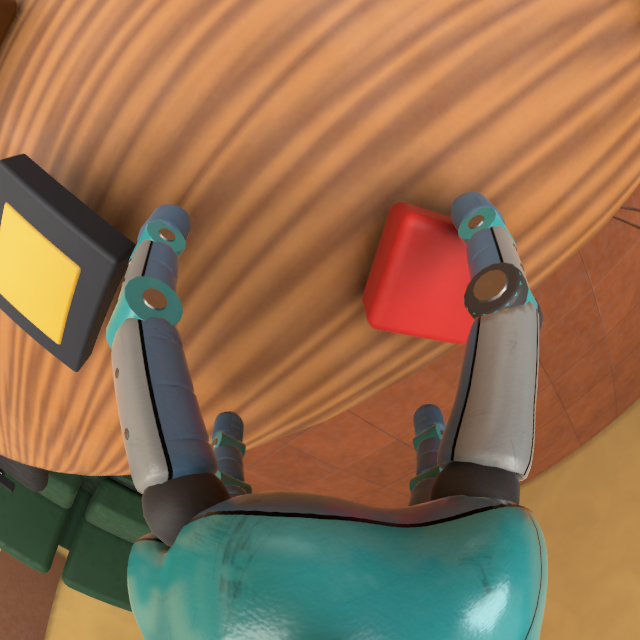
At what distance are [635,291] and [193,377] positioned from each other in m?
1.88

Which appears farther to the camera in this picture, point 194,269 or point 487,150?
point 194,269

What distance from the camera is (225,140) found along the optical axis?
10.4cm

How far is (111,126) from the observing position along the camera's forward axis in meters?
0.10

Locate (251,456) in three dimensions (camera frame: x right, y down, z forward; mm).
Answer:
(-374, 746, 1570)

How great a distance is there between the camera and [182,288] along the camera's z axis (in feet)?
0.46

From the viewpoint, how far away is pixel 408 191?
0.12 metres

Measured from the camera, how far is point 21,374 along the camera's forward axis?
17.9cm

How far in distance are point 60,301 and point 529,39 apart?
0.22 meters

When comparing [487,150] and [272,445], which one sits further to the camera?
[272,445]

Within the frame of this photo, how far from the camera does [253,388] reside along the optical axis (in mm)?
177

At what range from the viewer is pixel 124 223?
121 millimetres

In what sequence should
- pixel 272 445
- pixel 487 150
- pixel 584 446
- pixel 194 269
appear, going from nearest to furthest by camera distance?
pixel 487 150, pixel 194 269, pixel 272 445, pixel 584 446

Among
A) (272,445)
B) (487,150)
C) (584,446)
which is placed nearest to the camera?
(487,150)

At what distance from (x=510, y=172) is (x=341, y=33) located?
9.1 centimetres

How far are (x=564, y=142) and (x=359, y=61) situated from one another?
10.1 centimetres

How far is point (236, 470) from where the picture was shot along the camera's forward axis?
0.12m

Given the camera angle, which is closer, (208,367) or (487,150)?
(487,150)

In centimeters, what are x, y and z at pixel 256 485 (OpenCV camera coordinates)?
(-40.4, 105.4, 177.1)

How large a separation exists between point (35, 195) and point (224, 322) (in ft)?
0.35

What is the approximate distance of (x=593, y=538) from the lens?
4.076 feet

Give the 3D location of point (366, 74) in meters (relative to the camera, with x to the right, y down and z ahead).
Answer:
(0.017, -0.092, 0.091)

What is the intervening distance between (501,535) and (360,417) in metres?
1.43
